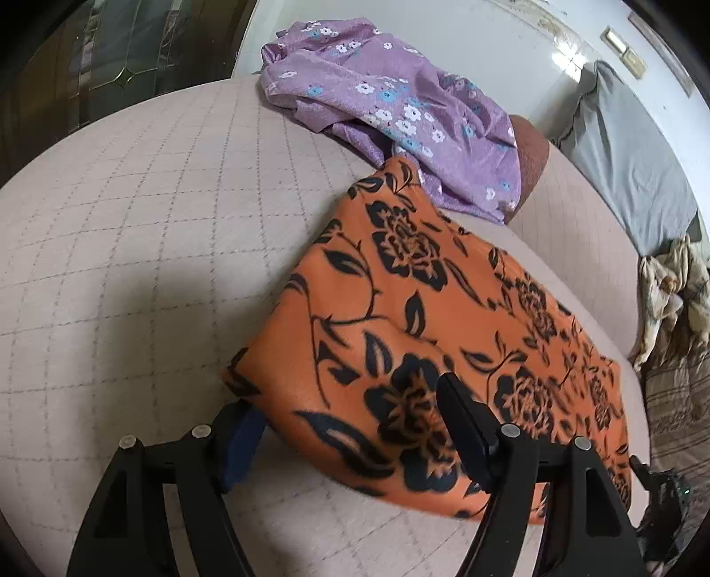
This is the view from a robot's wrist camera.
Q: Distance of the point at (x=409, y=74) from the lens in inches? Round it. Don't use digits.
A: Fourteen inches.
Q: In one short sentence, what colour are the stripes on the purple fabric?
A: The purple fabric has no stripes; it is printed with small white and blue flowers.
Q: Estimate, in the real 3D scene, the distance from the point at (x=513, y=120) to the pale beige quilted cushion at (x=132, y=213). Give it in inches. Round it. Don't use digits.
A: Twenty-eight inches.
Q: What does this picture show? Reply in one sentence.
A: An orange cloth with a black floral print lies on a pale quilted surface in front of dark gripper fingers, with a crumpled purple floral cloth and a grey cushion behind it.
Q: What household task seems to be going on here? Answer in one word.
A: Folding
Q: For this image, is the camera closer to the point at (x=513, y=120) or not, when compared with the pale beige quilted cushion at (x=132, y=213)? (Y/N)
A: N.
